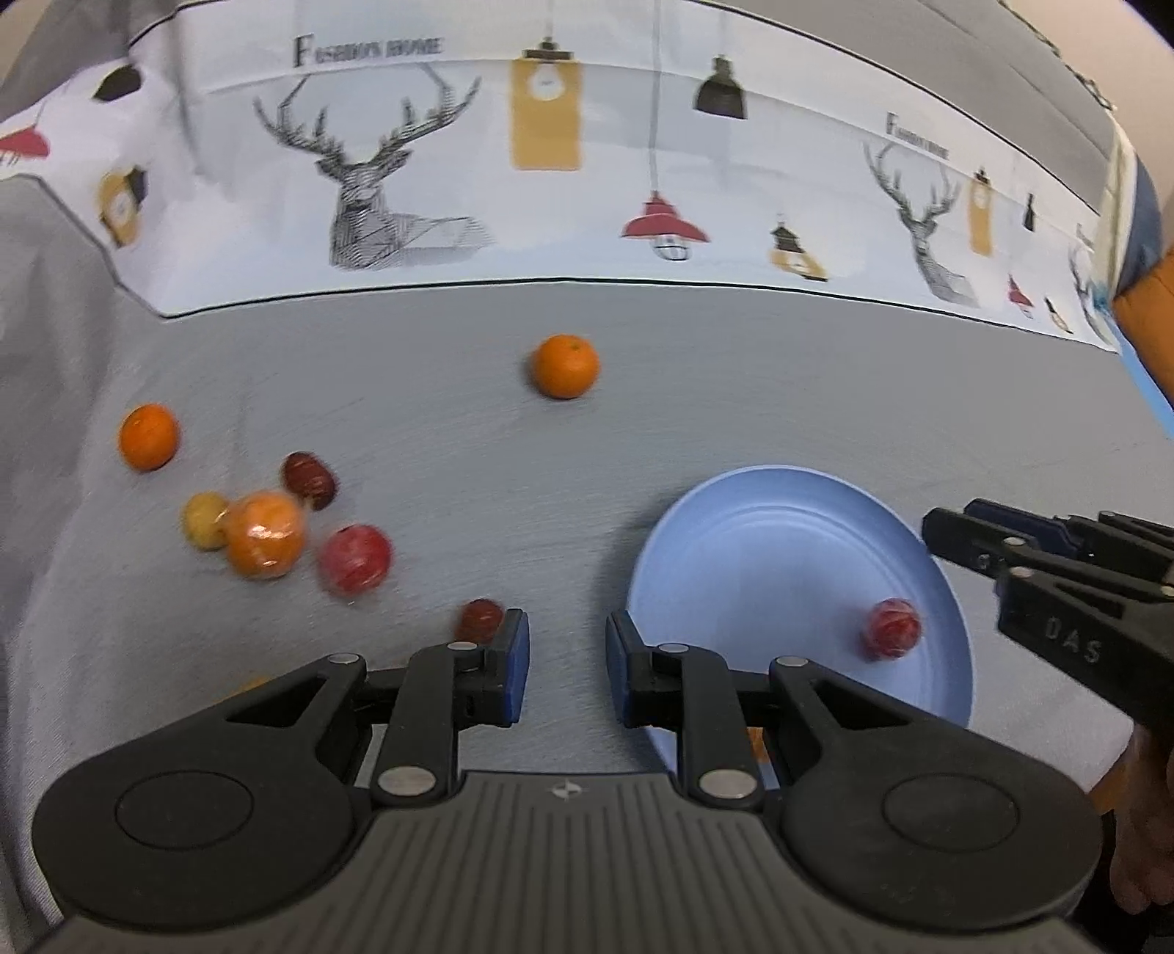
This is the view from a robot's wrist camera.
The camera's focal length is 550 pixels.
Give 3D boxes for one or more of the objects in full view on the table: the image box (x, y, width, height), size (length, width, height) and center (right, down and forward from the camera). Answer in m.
small yellow fruit: [182, 492, 48, 58]; [0.024, 0.024, 0.026]; [-0.179, 0.024, 0.217] m

